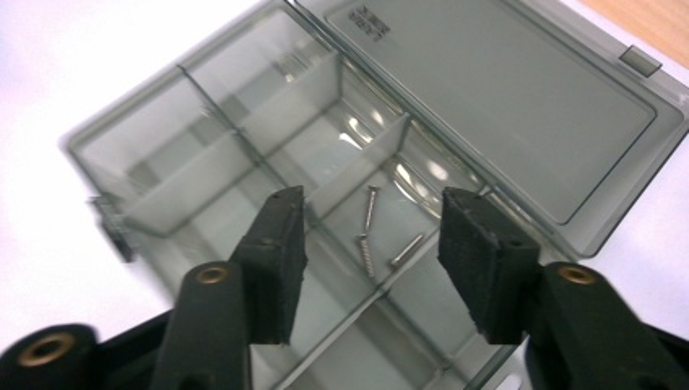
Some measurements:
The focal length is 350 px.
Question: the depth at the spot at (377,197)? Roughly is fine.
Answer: The depth is 0.19 meters.

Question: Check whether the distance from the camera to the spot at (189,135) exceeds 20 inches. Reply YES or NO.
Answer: NO

